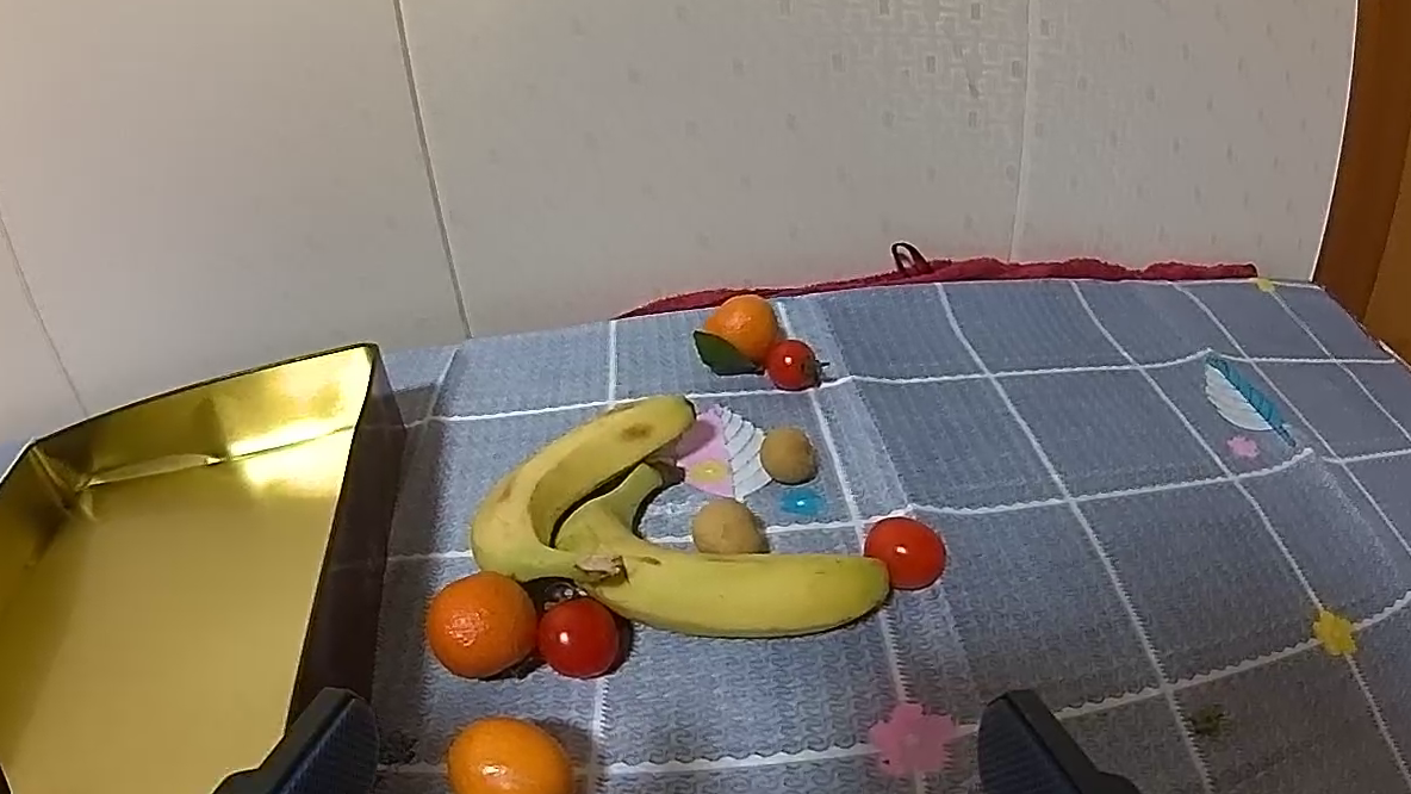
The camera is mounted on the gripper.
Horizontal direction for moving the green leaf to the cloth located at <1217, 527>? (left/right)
Right

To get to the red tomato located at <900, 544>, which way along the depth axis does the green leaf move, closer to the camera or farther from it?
Closer

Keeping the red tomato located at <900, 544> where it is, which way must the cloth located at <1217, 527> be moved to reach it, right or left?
Left

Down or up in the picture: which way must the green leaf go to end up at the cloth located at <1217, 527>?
Down

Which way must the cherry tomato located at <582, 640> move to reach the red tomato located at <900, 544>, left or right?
Right

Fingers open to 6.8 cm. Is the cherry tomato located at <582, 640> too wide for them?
No

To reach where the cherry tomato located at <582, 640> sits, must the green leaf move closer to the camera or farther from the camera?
Closer

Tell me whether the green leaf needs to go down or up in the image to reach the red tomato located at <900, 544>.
Down

